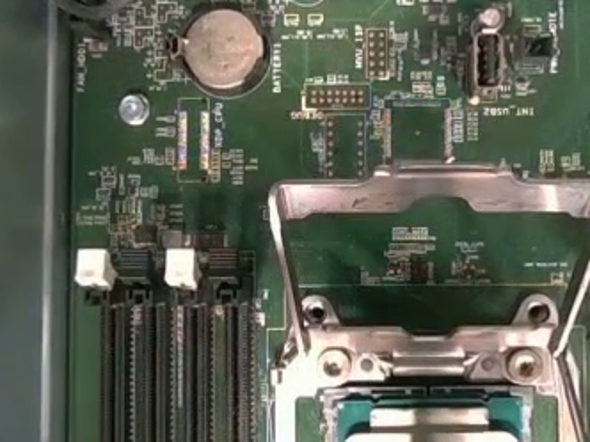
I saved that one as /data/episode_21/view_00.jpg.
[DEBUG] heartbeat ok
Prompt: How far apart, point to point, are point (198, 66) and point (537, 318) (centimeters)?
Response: 10.3

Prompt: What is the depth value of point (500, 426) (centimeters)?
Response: 16.5

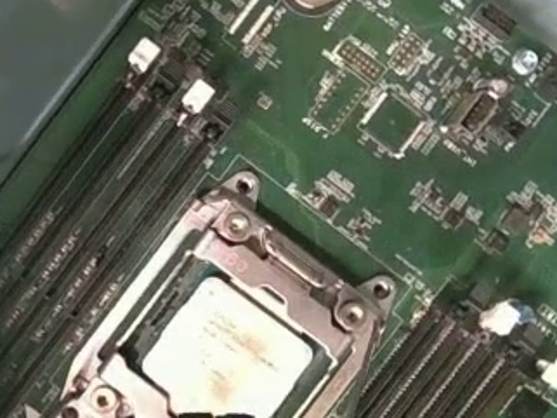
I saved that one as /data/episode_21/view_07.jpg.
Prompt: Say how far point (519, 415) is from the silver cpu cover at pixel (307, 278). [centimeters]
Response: 7.5

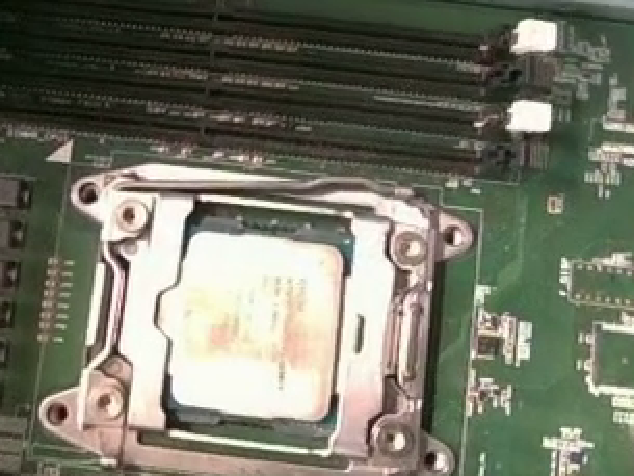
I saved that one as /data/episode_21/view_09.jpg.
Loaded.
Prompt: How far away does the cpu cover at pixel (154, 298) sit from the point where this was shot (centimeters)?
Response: 20.0

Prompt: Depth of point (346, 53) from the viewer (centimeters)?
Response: 21.7

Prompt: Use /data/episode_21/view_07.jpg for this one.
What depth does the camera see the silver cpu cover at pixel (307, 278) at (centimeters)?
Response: 22.3

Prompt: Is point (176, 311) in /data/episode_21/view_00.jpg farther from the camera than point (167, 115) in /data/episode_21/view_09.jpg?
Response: no

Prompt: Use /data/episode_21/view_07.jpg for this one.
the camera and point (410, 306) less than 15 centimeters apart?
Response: no

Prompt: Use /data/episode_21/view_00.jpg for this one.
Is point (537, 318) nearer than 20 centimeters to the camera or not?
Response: yes

